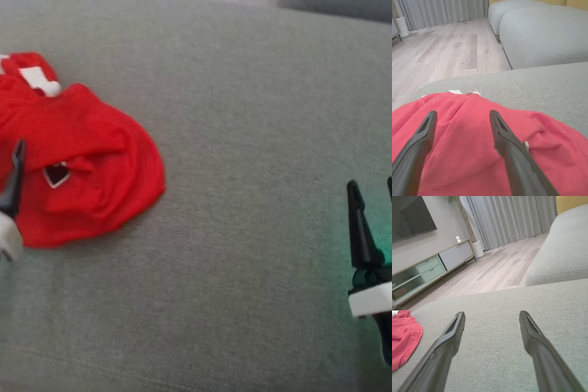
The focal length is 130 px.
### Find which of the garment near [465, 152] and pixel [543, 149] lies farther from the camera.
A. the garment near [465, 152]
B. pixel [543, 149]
B. pixel [543, 149]

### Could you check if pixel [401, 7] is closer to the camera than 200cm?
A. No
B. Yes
A. No

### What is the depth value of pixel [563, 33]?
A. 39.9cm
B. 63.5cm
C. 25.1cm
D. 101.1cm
B. 63.5cm

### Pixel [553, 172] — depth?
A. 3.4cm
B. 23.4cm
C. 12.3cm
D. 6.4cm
C. 12.3cm

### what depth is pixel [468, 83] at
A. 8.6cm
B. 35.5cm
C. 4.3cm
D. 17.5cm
B. 35.5cm

